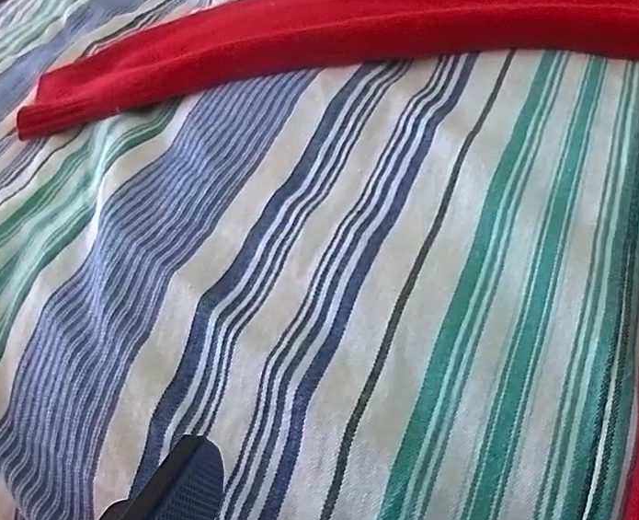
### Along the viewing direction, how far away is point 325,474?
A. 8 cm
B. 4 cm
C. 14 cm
C

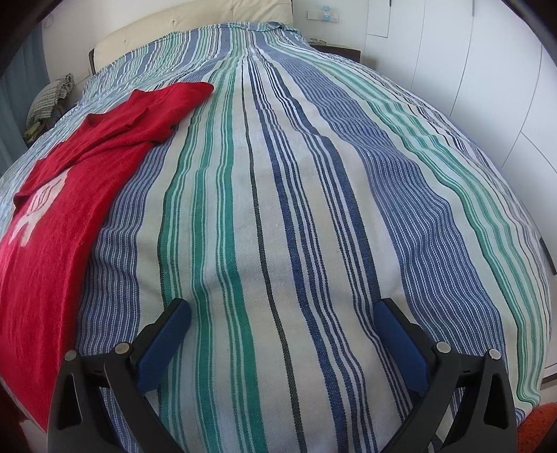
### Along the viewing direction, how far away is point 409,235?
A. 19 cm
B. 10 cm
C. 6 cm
B

